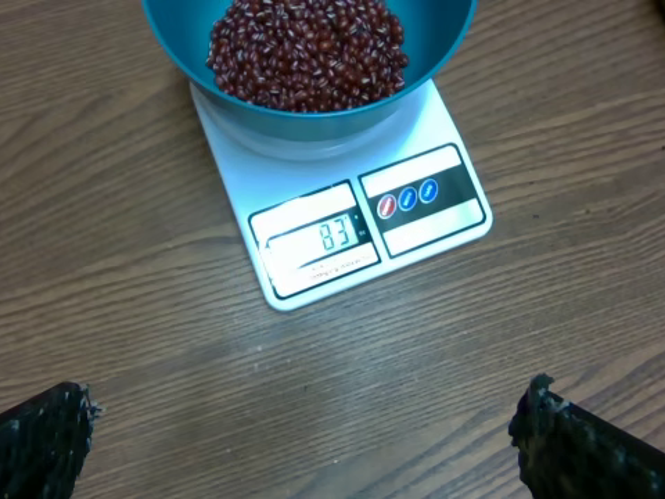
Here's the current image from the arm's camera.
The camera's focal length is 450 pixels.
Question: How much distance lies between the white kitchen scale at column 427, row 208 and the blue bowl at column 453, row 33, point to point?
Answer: 101 mm

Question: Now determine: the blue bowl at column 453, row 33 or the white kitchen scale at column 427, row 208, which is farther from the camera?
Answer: the white kitchen scale

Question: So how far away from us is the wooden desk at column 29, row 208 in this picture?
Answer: 287 mm

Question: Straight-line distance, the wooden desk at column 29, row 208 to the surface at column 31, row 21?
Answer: 148 mm

